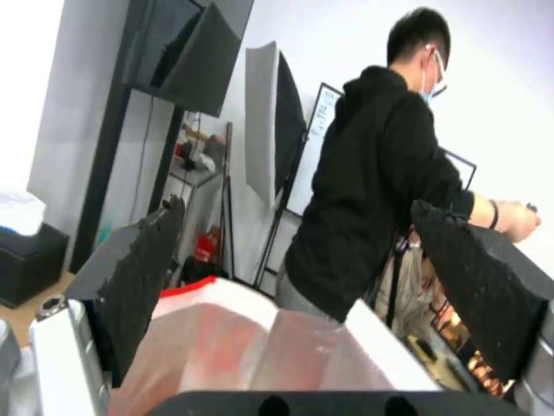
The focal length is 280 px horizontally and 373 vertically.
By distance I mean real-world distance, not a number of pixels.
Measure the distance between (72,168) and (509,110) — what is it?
3267 mm

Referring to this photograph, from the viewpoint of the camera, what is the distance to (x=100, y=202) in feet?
2.740

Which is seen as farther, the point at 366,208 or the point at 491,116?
the point at 491,116

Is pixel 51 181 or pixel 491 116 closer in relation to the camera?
pixel 51 181

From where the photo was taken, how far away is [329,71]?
252.5 centimetres

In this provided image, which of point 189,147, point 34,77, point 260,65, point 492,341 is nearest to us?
point 492,341

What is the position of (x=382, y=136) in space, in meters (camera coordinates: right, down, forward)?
(0.320, -0.158, 0.849)

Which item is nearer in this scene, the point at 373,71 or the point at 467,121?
the point at 373,71

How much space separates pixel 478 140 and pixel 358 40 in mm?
1314

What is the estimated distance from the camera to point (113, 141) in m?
0.809

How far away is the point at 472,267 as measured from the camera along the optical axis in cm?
9.1

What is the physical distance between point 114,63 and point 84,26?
0.131 metres

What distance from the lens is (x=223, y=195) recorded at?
255.1 cm

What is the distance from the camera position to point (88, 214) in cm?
82.1

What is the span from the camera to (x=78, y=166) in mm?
839

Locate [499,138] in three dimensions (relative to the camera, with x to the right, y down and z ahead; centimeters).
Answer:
(205.4, -46.7, 255.2)

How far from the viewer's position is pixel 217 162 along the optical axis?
7.810 ft

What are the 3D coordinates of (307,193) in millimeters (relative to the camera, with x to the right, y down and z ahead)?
(277, -85, 2606)

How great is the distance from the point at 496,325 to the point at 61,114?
922mm

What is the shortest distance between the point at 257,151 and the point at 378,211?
973 millimetres

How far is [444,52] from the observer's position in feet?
3.147

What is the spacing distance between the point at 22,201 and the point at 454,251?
2.512ft

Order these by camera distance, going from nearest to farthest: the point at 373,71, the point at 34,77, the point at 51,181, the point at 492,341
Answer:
the point at 492,341
the point at 34,77
the point at 51,181
the point at 373,71
